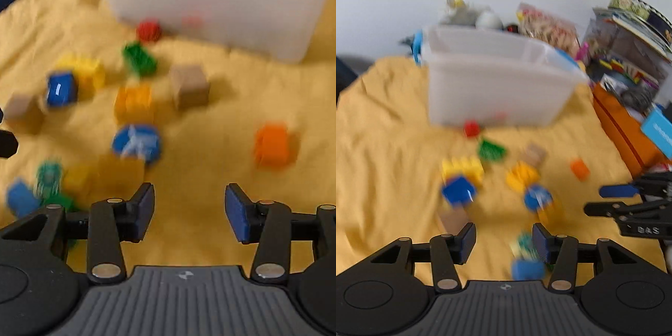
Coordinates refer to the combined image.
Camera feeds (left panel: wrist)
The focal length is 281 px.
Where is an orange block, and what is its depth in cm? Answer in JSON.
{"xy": [272, 145], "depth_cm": 20.8}
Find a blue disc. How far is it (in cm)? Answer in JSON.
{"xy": [137, 142], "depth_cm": 22.0}
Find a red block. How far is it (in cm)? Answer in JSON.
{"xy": [149, 30], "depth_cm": 29.7}
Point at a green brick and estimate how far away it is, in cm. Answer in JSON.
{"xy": [139, 58], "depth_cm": 26.8}
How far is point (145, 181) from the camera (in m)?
0.208
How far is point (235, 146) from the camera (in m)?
0.224
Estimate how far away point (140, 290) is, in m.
0.049
